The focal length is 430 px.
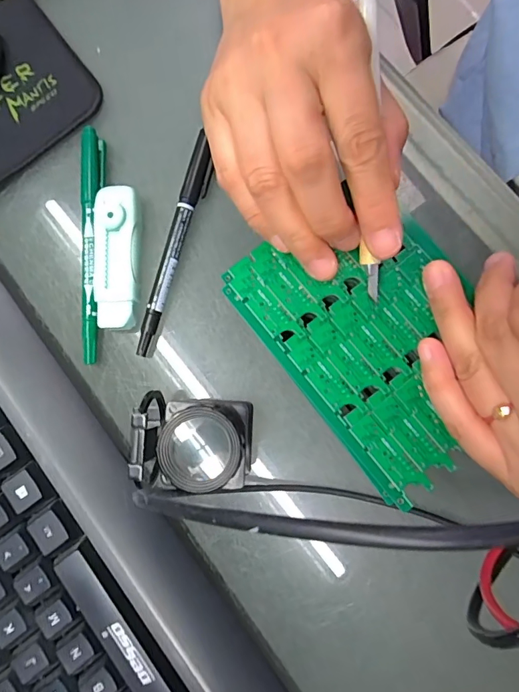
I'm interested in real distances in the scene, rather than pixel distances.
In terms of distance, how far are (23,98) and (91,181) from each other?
81 mm

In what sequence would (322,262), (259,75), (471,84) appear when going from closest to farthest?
(259,75), (322,262), (471,84)

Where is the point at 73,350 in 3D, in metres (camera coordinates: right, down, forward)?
(-0.110, 0.003, 0.259)

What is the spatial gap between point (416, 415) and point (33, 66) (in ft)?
1.031

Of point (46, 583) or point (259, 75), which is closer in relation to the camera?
point (259, 75)

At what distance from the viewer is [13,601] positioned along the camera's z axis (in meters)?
0.213

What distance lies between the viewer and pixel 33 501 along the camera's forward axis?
220 millimetres

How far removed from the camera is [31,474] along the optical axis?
225 millimetres

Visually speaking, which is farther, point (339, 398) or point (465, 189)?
point (465, 189)

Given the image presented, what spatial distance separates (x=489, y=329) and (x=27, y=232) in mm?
262

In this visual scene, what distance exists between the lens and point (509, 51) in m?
0.224

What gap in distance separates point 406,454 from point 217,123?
0.166 meters

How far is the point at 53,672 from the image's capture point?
0.209m

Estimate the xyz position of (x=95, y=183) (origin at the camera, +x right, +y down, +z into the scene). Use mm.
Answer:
(-98, -98, 261)

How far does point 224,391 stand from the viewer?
0.817ft

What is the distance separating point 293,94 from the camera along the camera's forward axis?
158 mm

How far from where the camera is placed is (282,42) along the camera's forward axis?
16.0cm

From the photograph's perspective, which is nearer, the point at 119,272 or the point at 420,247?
the point at 420,247

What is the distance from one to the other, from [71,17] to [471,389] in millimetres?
329

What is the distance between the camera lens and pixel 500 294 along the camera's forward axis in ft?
0.587

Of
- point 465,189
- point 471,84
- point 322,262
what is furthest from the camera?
point 471,84

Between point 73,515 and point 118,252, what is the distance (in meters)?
0.144

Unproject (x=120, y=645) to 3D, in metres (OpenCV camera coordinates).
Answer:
(-0.067, 0.145, 0.210)
